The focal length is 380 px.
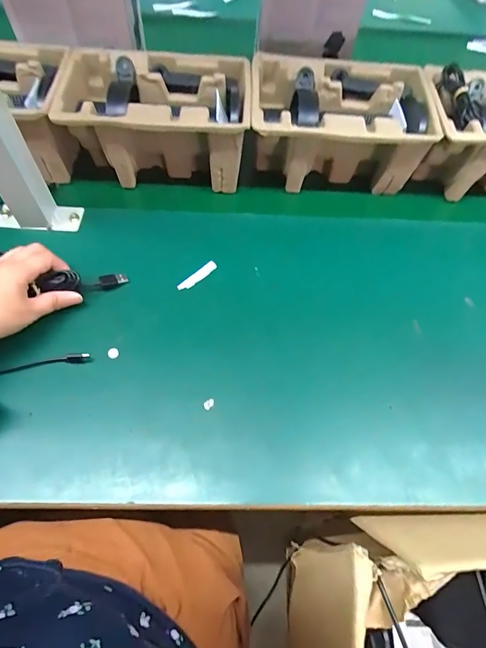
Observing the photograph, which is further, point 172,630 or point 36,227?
point 36,227

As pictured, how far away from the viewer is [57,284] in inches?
15.64

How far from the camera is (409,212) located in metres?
0.546

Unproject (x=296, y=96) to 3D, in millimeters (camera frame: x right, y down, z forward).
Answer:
(67, -284, 475)

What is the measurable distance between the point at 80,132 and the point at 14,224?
14.0cm

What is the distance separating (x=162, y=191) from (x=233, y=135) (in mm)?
142

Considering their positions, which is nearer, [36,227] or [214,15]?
[36,227]

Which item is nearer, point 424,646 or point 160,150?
point 424,646

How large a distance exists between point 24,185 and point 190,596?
451mm

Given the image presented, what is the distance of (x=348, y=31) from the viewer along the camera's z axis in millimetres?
570

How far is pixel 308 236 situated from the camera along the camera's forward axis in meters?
0.468

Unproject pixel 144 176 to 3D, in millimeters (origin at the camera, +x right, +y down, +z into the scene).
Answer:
(-140, -210, 542)

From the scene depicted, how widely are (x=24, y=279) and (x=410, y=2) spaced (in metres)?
0.967

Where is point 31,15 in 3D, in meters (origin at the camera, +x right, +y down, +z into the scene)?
(-0.261, -0.380, 0.469)

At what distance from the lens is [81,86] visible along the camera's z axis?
1.752 feet

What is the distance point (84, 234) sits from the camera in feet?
1.539

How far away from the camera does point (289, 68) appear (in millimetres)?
488

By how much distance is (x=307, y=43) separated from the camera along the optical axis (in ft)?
1.811

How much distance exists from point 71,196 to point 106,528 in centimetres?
40.4

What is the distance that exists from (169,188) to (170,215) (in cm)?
6.9

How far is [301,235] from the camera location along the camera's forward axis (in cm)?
46.3

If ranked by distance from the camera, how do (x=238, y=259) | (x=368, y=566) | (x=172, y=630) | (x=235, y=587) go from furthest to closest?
(x=238, y=259) > (x=235, y=587) > (x=172, y=630) > (x=368, y=566)

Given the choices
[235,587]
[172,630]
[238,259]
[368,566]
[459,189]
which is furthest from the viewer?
[459,189]
